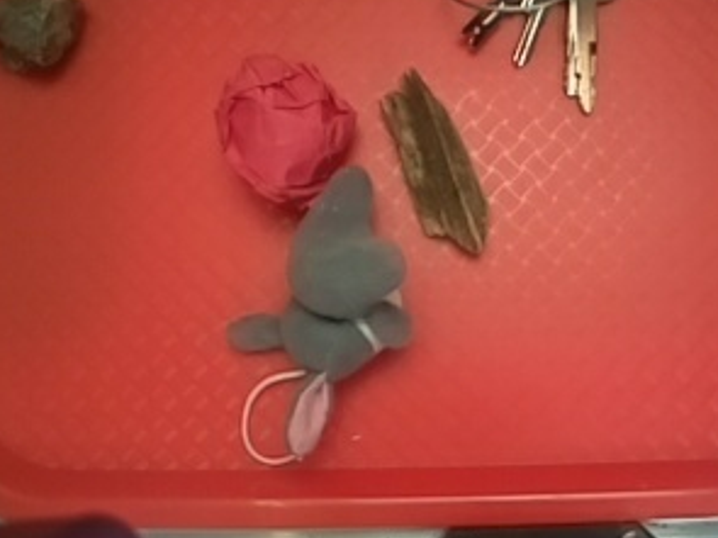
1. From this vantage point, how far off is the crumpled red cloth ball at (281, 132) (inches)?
11.2 inches
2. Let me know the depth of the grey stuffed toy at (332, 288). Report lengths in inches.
10.9 inches
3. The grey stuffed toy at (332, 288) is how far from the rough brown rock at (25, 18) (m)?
0.155 meters
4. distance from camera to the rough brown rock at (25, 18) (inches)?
12.3 inches
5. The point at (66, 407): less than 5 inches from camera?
No
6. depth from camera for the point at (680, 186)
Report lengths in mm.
287 millimeters
